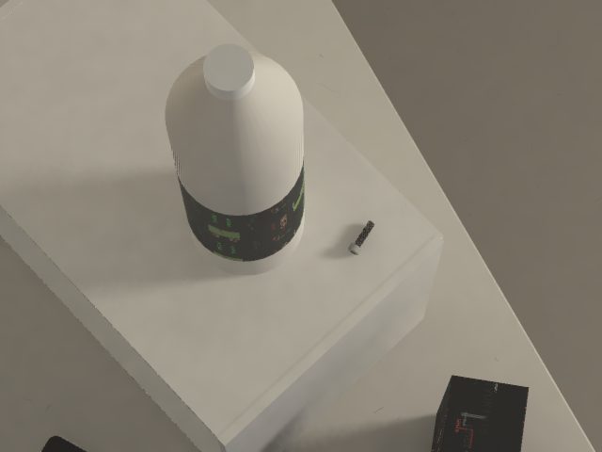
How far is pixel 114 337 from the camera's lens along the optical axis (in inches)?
60.08

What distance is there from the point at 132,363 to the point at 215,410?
26.9cm

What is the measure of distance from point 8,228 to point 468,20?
1133 mm

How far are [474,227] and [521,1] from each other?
0.36 meters

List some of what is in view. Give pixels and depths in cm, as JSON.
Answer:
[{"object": "bolt", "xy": [360, 238], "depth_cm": 129.5}]

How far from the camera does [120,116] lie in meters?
1.33

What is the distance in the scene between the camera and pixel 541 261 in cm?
241.2

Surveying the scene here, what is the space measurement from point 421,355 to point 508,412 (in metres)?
0.20

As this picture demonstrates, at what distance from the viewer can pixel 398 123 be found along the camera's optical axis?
5.223ft

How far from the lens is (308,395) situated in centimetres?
137.0

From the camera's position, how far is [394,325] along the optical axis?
1436 mm

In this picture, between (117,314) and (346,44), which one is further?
(346,44)

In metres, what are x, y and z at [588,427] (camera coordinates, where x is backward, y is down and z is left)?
(-2.344, 0.277, -0.394)

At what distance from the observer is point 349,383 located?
4.919ft

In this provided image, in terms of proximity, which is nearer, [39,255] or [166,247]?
[166,247]

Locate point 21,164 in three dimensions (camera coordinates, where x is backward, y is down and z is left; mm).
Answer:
(-1321, -48, 216)

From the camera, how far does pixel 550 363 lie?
2.37 m
